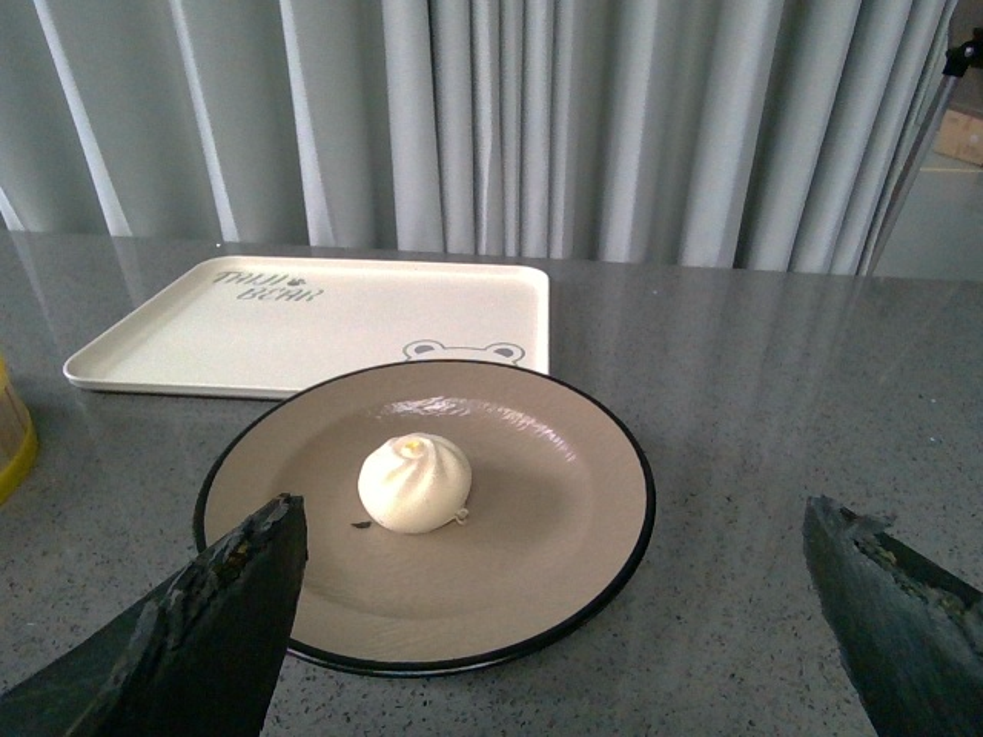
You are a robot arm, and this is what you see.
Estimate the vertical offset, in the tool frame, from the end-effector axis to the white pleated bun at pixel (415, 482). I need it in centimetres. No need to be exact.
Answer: In the gripper's frame, the vertical correction needed to align with the white pleated bun at pixel (415, 482) is 12 centimetres down.
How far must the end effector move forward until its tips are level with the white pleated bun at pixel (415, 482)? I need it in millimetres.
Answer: Approximately 155 millimetres.
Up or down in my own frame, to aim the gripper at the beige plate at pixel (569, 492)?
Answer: In the tool frame, pointing straight at the beige plate at pixel (569, 492) requires the gripper to move down.
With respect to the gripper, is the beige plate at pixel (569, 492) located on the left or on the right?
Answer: Right for the beige plate at pixel (569, 492).
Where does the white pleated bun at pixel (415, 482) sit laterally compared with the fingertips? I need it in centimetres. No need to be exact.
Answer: Roughly 5 centimetres to the left for the white pleated bun at pixel (415, 482).
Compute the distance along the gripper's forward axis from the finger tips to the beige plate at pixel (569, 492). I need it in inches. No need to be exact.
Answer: 7 inches along the approach axis.
